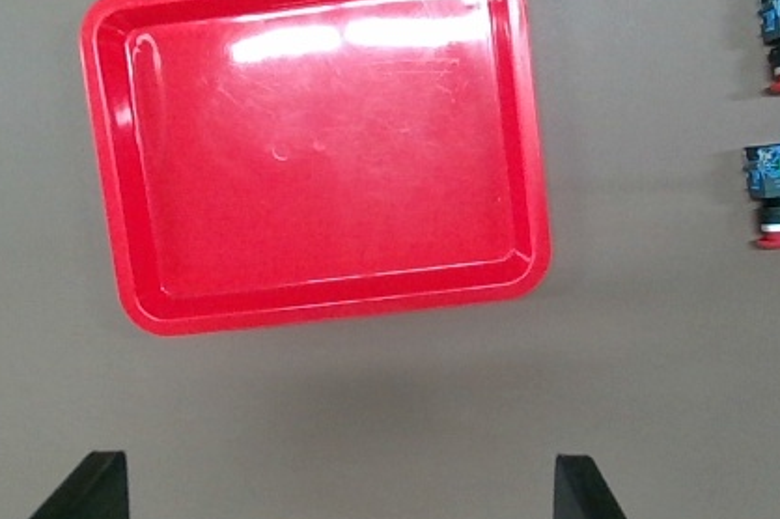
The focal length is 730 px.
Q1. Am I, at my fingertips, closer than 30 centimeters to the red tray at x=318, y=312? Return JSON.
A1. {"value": false}

